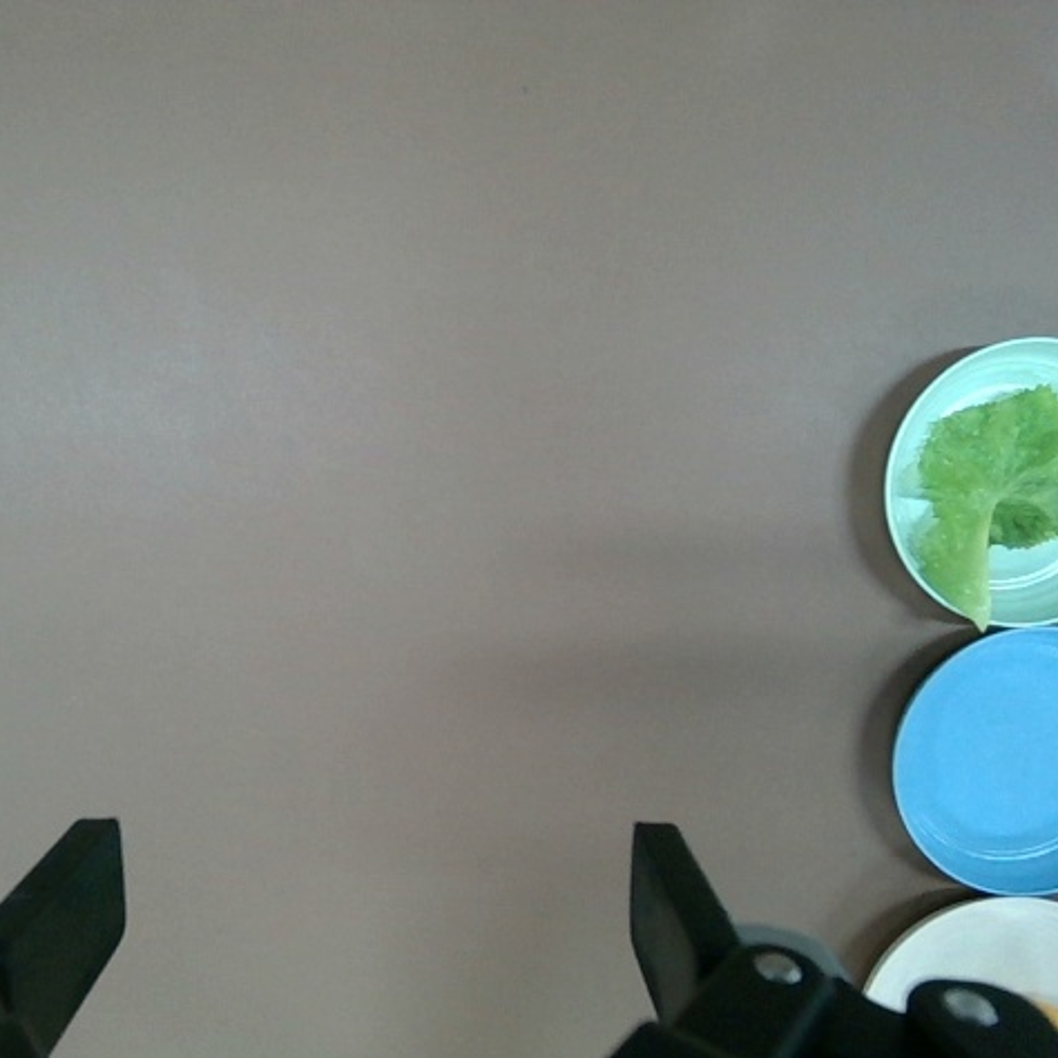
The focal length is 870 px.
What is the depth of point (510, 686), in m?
0.63
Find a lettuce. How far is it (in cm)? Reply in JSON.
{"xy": [1018, 472], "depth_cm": 58.9}
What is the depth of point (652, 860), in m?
0.14
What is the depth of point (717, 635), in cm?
62.4
